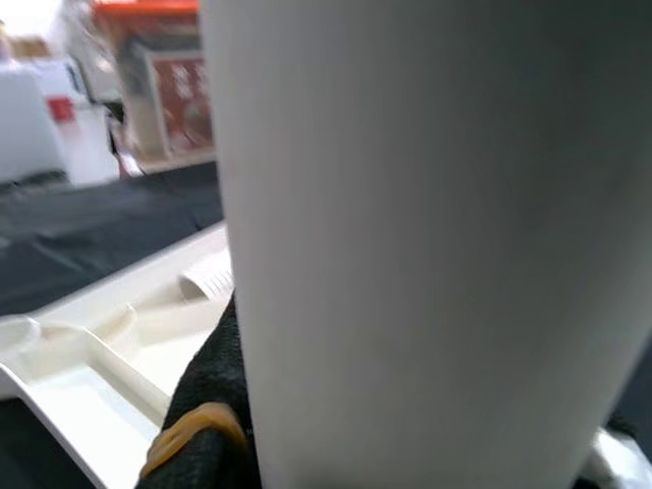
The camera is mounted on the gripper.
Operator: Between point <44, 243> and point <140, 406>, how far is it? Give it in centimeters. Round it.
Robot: Approximately 33 cm.
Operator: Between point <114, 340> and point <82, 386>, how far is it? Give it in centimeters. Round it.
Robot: Approximately 4 cm.
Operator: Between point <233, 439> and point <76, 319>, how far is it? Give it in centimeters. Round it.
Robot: Approximately 29 cm.
